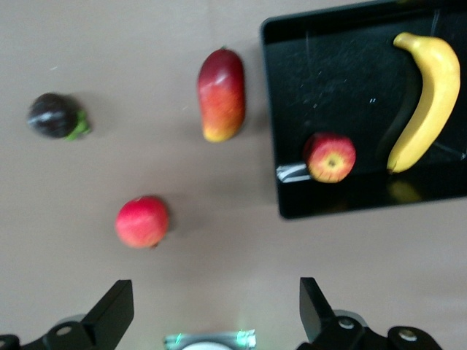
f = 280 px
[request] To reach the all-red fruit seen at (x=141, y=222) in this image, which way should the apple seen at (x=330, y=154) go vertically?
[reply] down
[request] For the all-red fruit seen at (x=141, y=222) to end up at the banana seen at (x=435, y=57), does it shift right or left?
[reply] right
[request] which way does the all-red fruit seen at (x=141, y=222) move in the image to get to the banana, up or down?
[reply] up
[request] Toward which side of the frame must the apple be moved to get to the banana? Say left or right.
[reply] right
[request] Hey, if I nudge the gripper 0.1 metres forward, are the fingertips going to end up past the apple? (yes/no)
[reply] no
